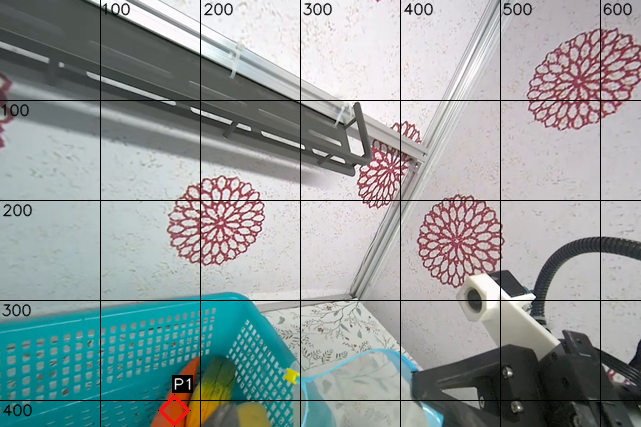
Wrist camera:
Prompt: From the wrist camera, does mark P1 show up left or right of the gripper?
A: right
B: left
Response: B

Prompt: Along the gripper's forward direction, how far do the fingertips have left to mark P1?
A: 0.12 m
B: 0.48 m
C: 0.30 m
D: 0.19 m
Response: D

